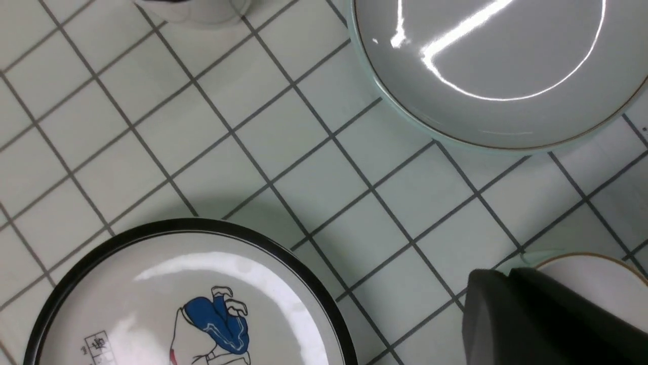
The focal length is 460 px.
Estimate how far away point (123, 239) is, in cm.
25.5
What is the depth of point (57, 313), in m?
0.257
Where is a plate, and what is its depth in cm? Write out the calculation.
Pixel: (190, 293)
Endpoints: (53, 291), (326, 291)
Span in pixels = 326 − 53 = 273 px
Actual span ≈ 15.2 cm
Distance from the camera = focal length × actual span ÷ span in pixels = 460 × 15.2 ÷ 273 = 25.6 cm
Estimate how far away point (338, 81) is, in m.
0.277
